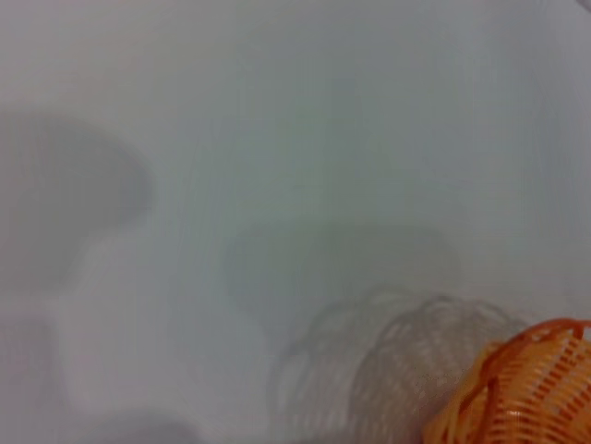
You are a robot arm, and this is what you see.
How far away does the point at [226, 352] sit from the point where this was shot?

17.4cm

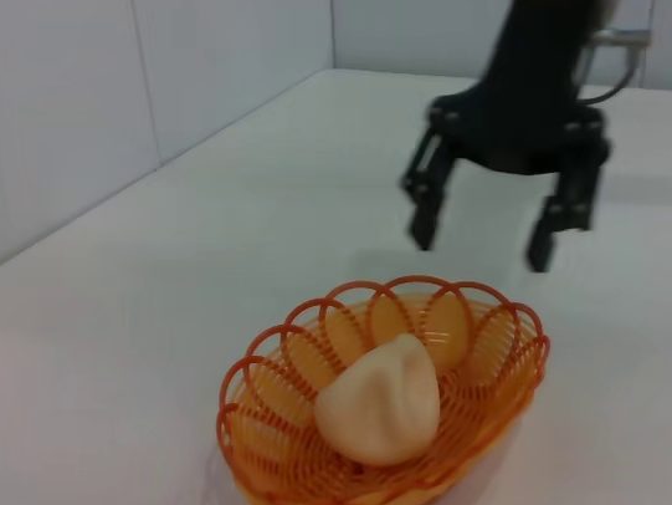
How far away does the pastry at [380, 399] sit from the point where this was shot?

32.5cm

